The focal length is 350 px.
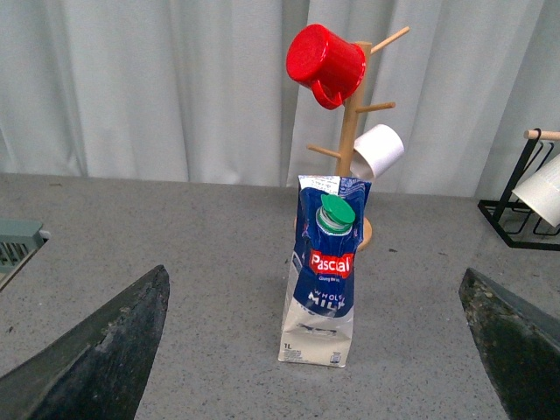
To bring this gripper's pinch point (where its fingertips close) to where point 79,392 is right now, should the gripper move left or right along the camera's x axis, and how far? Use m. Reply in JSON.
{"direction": "left", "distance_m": 0.046}

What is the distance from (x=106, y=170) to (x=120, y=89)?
0.172 metres

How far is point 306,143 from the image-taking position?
646 millimetres

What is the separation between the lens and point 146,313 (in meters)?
0.084

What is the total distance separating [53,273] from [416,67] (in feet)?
2.081

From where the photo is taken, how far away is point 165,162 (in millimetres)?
688

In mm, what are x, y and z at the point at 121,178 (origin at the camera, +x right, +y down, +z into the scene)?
(-322, -75, 707)

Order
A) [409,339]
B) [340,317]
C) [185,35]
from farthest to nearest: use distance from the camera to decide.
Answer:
[185,35], [409,339], [340,317]

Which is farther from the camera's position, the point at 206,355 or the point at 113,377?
the point at 206,355

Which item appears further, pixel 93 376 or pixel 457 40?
pixel 457 40

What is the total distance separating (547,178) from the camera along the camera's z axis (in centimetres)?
53.7

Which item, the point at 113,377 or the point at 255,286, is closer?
the point at 113,377

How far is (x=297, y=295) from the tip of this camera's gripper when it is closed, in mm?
220

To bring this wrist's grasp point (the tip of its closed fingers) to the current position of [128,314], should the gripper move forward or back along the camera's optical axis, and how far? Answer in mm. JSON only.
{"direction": "back", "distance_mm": 26}

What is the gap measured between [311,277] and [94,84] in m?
0.551

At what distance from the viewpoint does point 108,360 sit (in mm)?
70

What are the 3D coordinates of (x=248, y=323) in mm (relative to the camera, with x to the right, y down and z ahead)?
(-38, 132, 427)

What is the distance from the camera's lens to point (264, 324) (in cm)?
42.7

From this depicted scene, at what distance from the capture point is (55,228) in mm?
563

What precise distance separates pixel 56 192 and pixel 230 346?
48.3 cm

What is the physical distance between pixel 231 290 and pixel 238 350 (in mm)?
93

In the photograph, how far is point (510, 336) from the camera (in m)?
0.080

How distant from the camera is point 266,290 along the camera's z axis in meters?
0.473

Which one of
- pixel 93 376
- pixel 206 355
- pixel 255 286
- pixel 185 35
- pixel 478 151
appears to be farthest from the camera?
pixel 478 151

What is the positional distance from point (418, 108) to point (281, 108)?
0.811ft

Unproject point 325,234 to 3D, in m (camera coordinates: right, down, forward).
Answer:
(0.037, 0.015, 0.283)

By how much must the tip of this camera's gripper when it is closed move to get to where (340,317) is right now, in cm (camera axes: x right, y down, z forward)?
(4.4, 7.2, 21.1)
